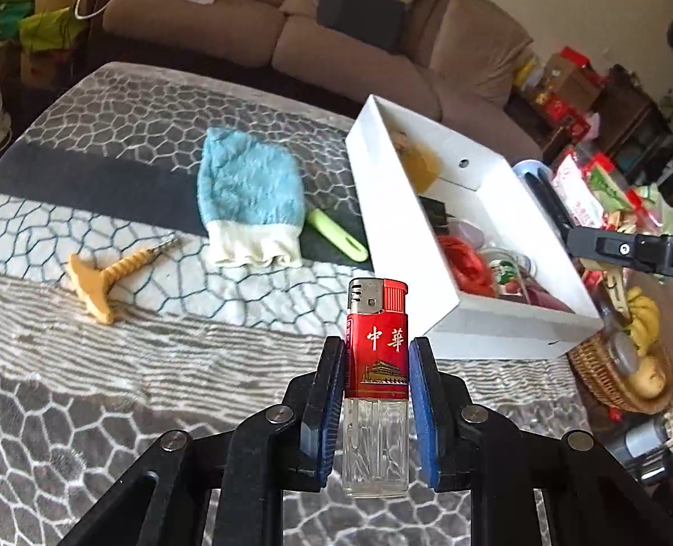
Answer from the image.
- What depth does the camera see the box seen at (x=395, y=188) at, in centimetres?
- about 37.8 cm
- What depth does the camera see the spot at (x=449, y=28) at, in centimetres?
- about 127.3 cm
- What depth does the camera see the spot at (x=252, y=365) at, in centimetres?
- about 28.2 cm
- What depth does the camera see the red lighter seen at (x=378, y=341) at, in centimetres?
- about 11.8 cm
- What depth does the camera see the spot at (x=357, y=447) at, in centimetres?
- about 10.9 cm
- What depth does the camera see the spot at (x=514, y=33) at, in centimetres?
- about 131.6 cm
